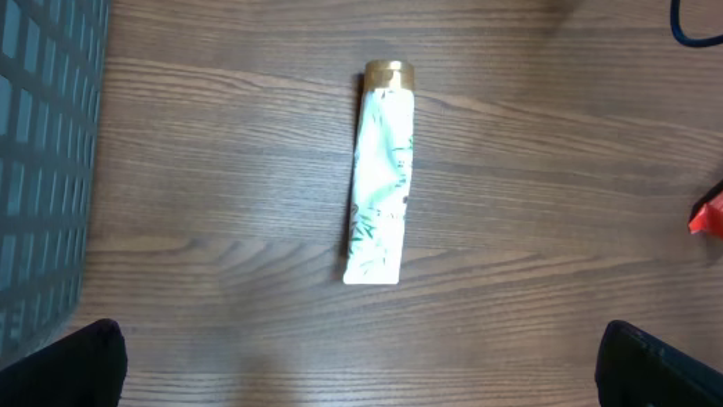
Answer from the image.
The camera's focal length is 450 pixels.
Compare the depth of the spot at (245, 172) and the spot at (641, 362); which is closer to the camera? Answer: The spot at (641, 362)
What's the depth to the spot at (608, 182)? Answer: 20.5 in
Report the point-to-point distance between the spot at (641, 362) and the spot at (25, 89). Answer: 10.7 in
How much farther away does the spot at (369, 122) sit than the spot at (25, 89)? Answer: 8.0 in
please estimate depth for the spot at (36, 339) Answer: 10.6 in
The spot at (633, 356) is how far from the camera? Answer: 3.1 in
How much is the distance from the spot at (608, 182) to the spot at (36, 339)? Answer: 21.8 in
